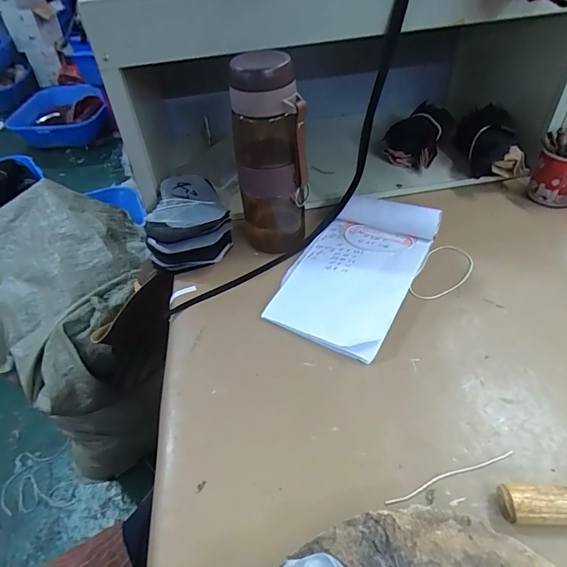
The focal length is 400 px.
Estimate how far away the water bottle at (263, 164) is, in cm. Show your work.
Edges: (263, 50), (279, 253)
Actual span ≈ 23.8 cm
Span in the image = sqrt((279 - 263)^2 + (253 - 50)^2) = 204 px
Depth = focal length * actual span / span in the image = 400 * 23.8 / 204 = 46.7 cm
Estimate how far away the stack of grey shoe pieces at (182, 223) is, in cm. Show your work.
Edges: (185, 175), (185, 271)
Actual span ≈ 12.3 cm
Span in the image = 271 - 175 = 96 px
Depth = focal length * actual span / span in the image = 400 * 12.3 / 96 = 51.2 cm
